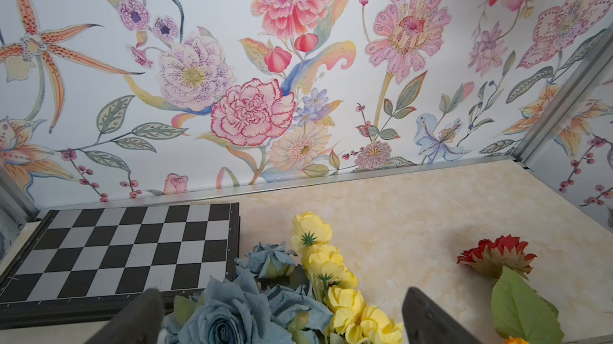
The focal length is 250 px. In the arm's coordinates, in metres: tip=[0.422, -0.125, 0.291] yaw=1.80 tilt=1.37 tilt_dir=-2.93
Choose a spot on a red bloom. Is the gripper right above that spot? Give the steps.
Red bloom: pixel (500, 253)
Spot straight below the gripper: below the picture
Error right in the picture ≈ 0.342 m
Error up in the picture ≈ 0.166 m
Picture right, in the arm's axes = (cos(yaw), sin(yaw)) = (cos(1.80), sin(1.80)) = (-0.227, 0.974)
Picture up, in the arm's axes = (-sin(yaw), cos(yaw)) = (-0.974, -0.227)
Move = error right × picture right + error up × picture up = 0.342 × (-0.227, 0.974) + 0.166 × (-0.974, -0.227) = (-0.239, 0.295) m
Goal = tip + move = (0.422, -0.125) + (-0.239, 0.295) = (0.183, 0.170) m
Length of the move = √((-0.239)² + 0.295²) = 0.380 m
Lined up (within 0.02 m)? 0.380 ≥ 0.02, so no
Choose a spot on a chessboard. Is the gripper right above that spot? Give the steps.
Chessboard: pixel (93, 256)
Spot straight below the gripper: below the picture
Error right in the picture ≈ -0.263 m
Error up in the picture ≈ 0.161 m
Picture right, in the arm's axes = (cos(yaw), sin(yaw)) = (cos(1.80), sin(1.80)) = (-0.227, 0.974)
Picture up, in the arm's axes = (-sin(yaw), cos(yaw)) = (-0.974, -0.227)
Move = error right × picture right + error up × picture up = -0.263 × (-0.227, 0.974) + 0.161 × (-0.974, -0.227) = (-0.097, -0.293) m
Goal = tip + move = (0.422, -0.125) + (-0.097, -0.293) = (0.325, -0.418) m
Length of the move = √((-0.097)² + (-0.293)²) = 0.309 m
Lined up (within 0.02 m)? 0.309 ≥ 0.02, so no
